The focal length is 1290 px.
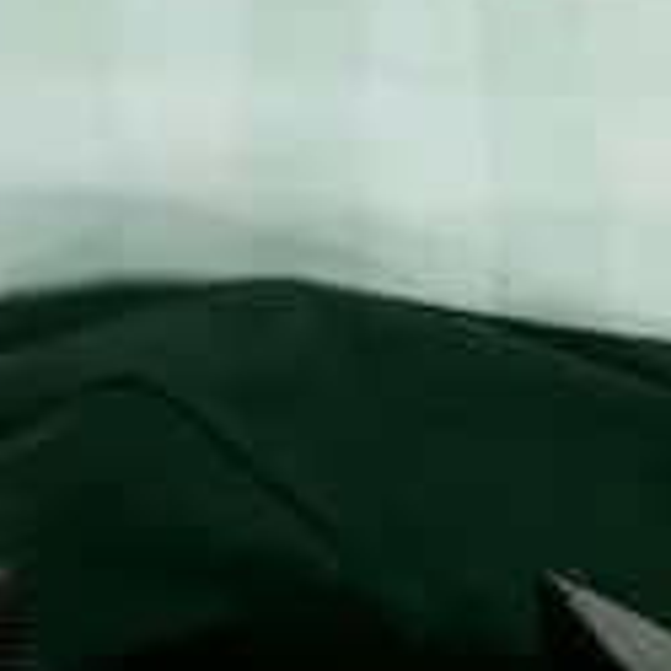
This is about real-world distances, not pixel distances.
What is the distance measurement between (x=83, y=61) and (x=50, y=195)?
42 mm

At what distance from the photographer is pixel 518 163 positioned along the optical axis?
1.371 feet

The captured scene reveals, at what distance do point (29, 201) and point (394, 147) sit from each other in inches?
4.48

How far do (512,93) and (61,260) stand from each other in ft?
0.504

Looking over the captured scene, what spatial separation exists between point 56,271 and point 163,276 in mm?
32

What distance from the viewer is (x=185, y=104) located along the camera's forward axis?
1.297 feet

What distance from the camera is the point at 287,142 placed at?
401mm

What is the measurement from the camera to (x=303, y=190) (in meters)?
0.400

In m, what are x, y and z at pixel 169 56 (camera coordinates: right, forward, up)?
(-0.051, 0.396, 0.085)

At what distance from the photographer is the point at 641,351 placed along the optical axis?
41.3 centimetres

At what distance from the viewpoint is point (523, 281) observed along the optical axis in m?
0.412

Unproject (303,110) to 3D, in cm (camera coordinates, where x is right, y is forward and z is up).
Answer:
(-1.0, 40.4, 7.0)

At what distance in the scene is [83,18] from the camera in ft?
1.287

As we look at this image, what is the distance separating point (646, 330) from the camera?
1.375 ft

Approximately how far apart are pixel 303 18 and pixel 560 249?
10.9cm

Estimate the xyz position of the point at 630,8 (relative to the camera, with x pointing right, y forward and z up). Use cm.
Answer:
(9.7, 43.3, 10.7)

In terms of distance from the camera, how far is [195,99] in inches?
15.61

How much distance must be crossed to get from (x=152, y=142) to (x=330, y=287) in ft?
0.227
